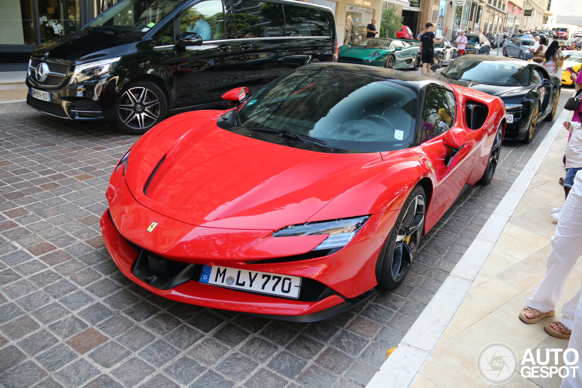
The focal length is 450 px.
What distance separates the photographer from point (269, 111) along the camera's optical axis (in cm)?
362

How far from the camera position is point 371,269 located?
264 centimetres

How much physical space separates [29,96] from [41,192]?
2.71 m

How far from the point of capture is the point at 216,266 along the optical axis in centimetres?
241

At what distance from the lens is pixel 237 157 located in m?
2.96

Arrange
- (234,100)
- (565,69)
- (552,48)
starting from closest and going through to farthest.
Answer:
(234,100)
(552,48)
(565,69)

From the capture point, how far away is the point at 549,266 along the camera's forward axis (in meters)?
2.80

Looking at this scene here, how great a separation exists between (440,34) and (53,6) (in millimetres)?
35703

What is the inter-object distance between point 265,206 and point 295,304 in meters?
0.55

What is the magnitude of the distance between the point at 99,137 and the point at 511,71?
7006 mm

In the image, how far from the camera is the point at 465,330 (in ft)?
9.03

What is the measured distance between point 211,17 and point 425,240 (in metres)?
4.82

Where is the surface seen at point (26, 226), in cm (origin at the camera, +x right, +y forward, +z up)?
(-206, 351, -26)

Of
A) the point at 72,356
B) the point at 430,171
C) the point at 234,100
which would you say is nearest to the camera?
the point at 72,356

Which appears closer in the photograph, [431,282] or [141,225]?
[141,225]

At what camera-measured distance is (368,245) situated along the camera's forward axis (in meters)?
2.54

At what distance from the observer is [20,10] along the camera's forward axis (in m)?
10.0

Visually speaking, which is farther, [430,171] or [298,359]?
[430,171]

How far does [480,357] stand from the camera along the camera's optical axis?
254 cm

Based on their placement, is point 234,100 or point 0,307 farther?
point 234,100

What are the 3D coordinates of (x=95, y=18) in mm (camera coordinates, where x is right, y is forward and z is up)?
(-2982, 6891, 2685)

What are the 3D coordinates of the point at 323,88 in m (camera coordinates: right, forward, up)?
(0.27, 3.72, 0.87)

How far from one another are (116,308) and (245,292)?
857 millimetres
